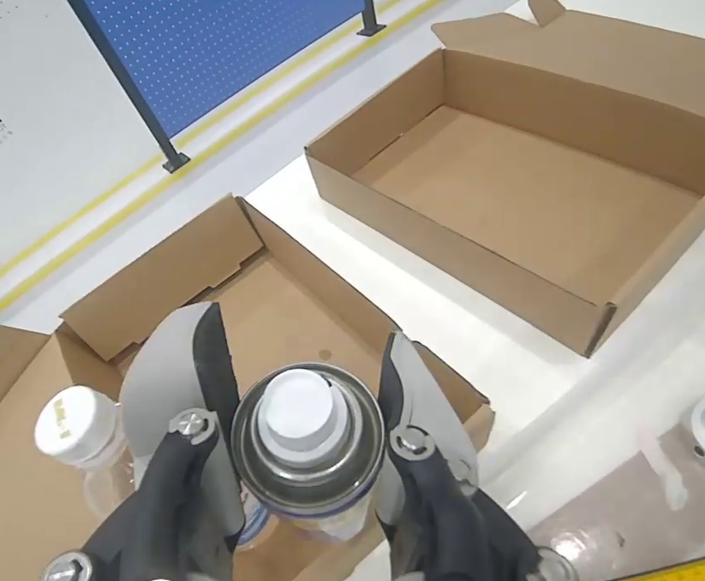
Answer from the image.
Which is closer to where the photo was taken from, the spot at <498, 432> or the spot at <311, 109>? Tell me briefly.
The spot at <498, 432>.
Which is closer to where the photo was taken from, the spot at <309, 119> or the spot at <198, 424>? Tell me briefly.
The spot at <198, 424>.
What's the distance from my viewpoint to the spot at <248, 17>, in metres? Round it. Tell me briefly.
Roughly 2.2 meters.
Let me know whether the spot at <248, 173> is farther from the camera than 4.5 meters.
No
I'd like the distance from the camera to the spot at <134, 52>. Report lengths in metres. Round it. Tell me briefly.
1.9 meters or so.
